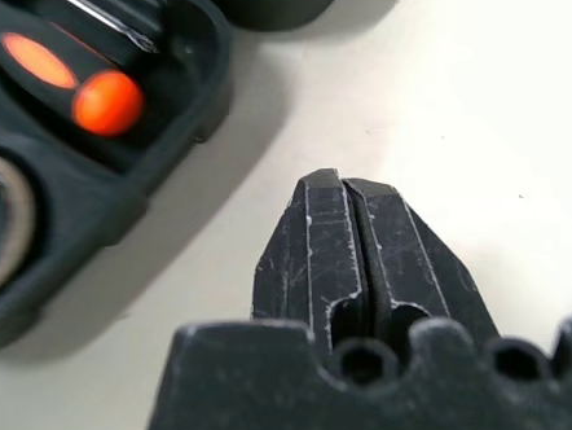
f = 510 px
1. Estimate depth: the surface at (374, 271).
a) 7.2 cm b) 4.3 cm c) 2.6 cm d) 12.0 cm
a
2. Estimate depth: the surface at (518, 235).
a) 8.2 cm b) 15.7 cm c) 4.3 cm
b
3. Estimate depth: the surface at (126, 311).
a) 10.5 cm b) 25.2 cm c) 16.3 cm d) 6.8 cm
c
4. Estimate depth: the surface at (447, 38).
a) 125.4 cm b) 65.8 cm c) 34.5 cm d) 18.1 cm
d
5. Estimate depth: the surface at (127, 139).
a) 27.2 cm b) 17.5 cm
b
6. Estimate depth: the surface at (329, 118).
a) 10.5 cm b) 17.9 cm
b
